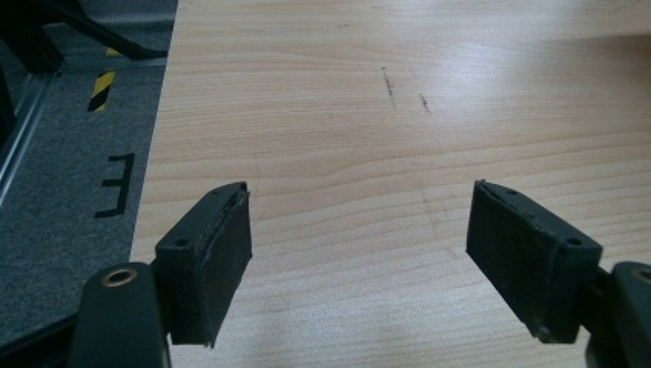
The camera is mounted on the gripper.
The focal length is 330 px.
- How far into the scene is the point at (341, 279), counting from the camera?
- 16.8 centimetres
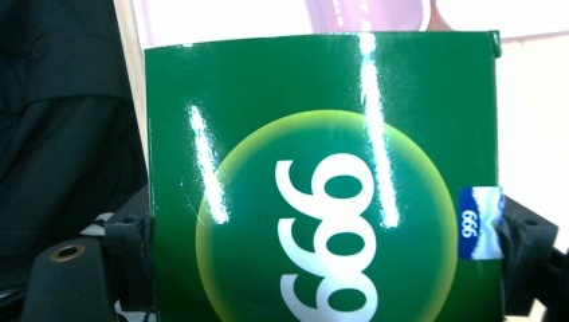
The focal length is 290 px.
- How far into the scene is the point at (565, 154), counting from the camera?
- 31.1 centimetres
